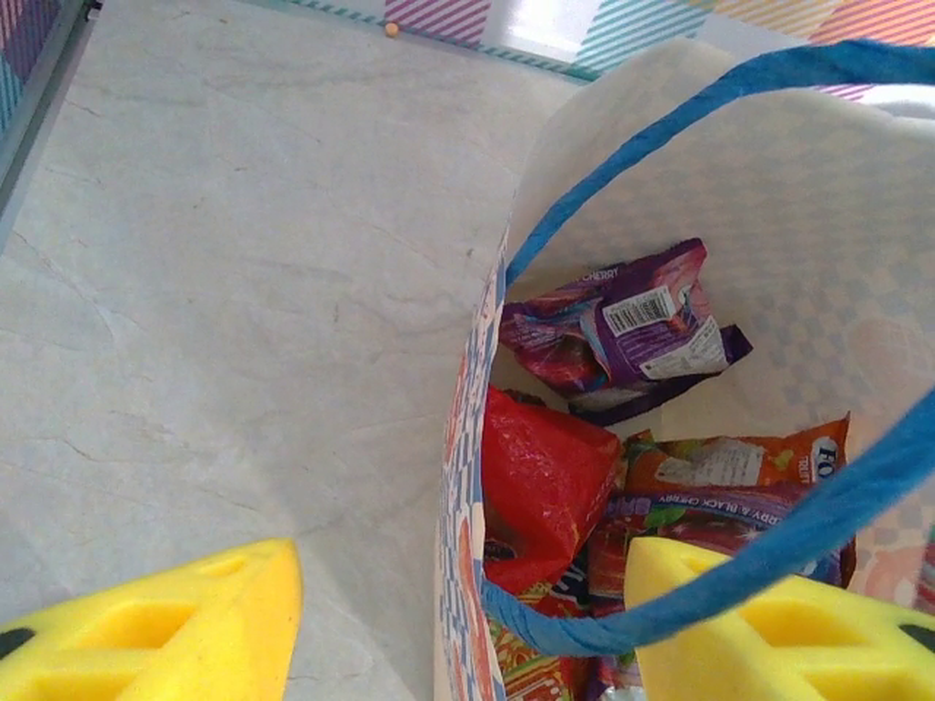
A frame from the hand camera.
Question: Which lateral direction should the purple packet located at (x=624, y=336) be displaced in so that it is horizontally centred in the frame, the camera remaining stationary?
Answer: left

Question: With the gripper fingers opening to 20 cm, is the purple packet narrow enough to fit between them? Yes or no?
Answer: yes

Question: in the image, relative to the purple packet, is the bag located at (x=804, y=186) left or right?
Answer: right

